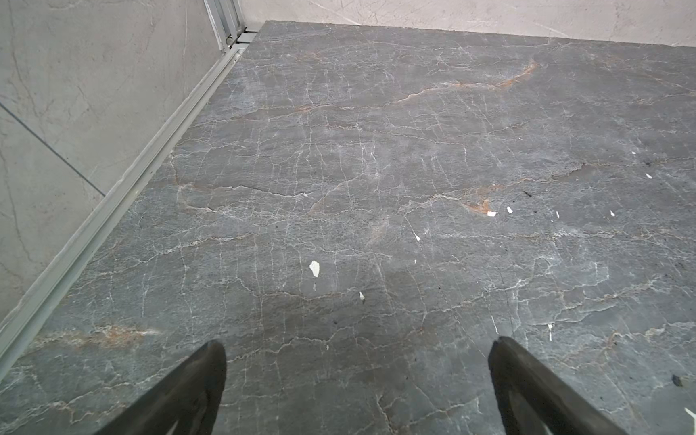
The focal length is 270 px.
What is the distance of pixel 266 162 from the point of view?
221mm

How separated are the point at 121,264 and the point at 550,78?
40.7 cm

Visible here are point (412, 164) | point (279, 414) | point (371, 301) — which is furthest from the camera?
point (412, 164)

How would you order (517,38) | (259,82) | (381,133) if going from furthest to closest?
(517,38) > (259,82) > (381,133)

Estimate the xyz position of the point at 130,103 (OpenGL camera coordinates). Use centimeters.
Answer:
(-22.4, 11.1, -28.4)

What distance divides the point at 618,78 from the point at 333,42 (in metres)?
0.317

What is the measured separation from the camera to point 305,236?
0.607 feet

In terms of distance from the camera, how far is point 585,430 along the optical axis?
0.192 ft

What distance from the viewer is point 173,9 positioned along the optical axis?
31.8 cm

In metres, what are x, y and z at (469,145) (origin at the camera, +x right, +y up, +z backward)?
(0.104, 0.058, -0.225)

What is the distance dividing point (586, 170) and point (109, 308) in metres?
0.342

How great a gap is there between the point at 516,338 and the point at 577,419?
3.84 inches

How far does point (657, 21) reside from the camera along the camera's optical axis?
30.9 cm

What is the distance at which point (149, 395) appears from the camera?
2.81 inches

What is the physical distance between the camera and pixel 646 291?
0.515ft

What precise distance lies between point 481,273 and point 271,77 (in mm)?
267

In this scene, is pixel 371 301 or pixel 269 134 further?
pixel 269 134

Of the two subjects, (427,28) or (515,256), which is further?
(427,28)

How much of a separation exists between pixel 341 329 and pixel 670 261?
0.212 meters

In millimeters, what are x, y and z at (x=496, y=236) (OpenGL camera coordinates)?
(100, -11, -179)

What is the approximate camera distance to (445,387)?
13.7 centimetres

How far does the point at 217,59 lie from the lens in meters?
0.392

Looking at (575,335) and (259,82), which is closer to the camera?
(575,335)
